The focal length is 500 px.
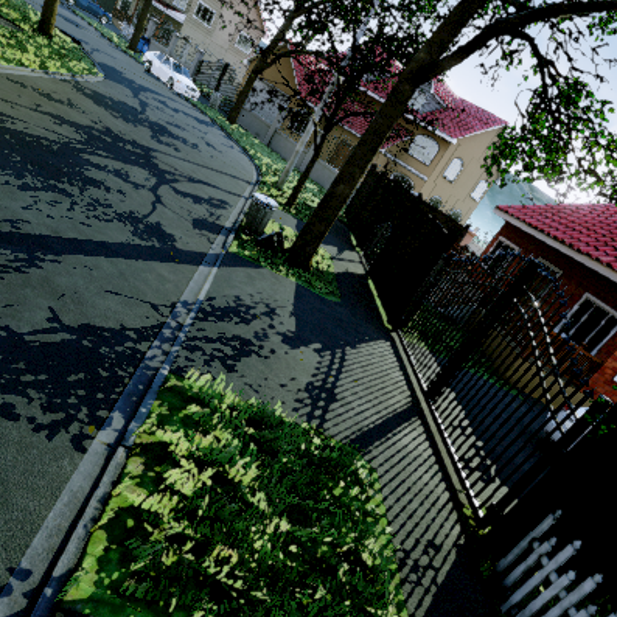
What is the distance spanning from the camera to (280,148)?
1260 inches

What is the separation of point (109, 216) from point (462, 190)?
1457 inches

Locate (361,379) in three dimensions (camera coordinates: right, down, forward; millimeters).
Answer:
(879, 1218, 8171)

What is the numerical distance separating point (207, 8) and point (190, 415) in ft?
162

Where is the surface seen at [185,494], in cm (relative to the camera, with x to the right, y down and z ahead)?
(-107, 164, 418)

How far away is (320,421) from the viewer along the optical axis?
6.33m

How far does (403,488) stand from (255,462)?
205cm

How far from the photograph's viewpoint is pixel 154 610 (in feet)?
10.3

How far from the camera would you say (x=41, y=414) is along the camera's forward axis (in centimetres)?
418

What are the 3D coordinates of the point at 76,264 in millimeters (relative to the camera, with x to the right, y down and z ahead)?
(-3083, -545, 6734)

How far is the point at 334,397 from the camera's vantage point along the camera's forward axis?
715 centimetres

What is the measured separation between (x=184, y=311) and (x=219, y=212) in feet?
20.8

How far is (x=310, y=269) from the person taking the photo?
12372 millimetres

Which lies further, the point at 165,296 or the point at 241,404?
the point at 165,296

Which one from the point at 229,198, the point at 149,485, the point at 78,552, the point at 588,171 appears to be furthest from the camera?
the point at 229,198

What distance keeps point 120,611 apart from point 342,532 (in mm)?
2286

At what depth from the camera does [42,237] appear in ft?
22.7

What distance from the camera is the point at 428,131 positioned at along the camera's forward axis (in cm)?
3730

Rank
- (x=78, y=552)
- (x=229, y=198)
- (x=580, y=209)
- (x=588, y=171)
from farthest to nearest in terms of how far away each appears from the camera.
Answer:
(x=580, y=209) → (x=229, y=198) → (x=588, y=171) → (x=78, y=552)

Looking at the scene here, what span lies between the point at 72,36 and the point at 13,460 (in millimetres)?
29215

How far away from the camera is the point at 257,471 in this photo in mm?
4831

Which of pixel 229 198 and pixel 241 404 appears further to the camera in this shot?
pixel 229 198

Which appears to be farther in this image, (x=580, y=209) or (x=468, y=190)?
(x=468, y=190)
